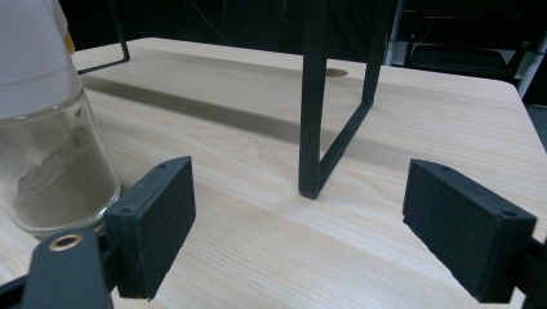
Tell me the distance between the camera and the surface at (163, 48). Use mm. A rough figure will do. Answer in a sentence.
The camera is 412 mm from the surface at (163, 48).
How long would a straight line from the white-capped jar located at (44, 148) to the surface at (456, 148) be? Use mm. A rough figure will do. Tell me briefly.
Roughly 183 mm in a straight line.
what depth is the white-capped jar located at (44, 148) at
Use mm. A rough figure will do. Answer in a sentence.
It's 85 mm away.
Quick one: depth of the surface at (436, 39)? Use mm. A rough figure will do. Tell me briefly.
Approximately 1035 mm.
how far apart the surface at (253, 75) and the surface at (120, 54)
Use mm. A rough figure will do. Tell me briefly.
Close to 214 mm.
Not the pixel distance, the real one: how far is the surface at (436, 39) from the surface at (396, 126)? Use mm. A rough figure will do. Tell me briefly.
Around 1089 mm.
